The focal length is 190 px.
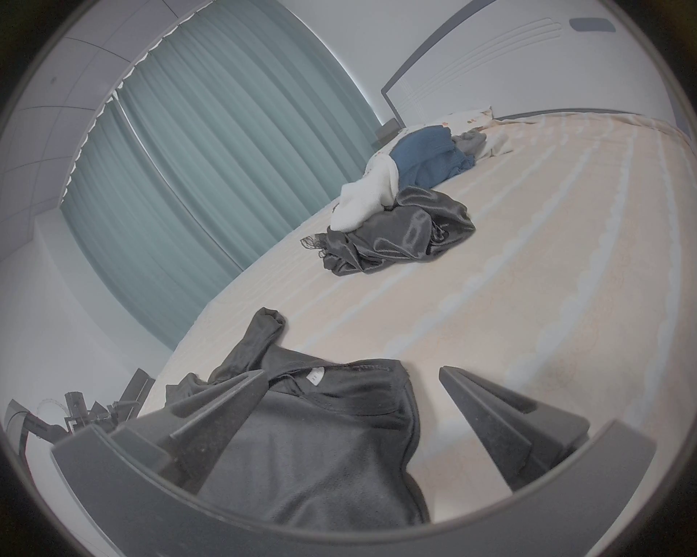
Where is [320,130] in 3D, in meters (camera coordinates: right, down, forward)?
(-0.212, -1.159, 1.232)

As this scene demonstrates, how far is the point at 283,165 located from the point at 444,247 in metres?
1.506

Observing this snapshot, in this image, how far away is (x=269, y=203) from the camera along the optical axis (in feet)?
4.558

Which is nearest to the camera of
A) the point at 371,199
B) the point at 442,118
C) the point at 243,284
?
the point at 371,199

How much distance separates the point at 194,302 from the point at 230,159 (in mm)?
1427

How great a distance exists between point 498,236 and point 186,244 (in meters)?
2.017

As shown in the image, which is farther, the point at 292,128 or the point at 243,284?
the point at 292,128

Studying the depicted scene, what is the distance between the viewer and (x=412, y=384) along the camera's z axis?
0.117m

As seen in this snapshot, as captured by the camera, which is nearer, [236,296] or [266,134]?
[236,296]

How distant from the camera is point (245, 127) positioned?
3.541ft

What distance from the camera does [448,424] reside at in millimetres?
84

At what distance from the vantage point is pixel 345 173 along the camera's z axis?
1431 mm

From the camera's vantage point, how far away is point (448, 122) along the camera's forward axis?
20.70 inches

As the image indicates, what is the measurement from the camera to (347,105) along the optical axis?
117.8 centimetres

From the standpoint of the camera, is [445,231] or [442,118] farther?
[442,118]

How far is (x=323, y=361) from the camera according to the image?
172 millimetres

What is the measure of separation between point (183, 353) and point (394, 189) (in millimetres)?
996

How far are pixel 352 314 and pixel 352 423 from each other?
0.386ft

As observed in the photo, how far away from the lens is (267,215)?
56.15 inches

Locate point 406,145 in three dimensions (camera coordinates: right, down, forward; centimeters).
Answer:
(11.4, -25.7, 30.6)

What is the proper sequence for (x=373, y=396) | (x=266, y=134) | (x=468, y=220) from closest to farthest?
(x=373, y=396)
(x=468, y=220)
(x=266, y=134)

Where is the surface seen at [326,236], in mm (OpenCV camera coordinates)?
(-37, -73, 320)

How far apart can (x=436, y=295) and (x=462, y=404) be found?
10.7cm
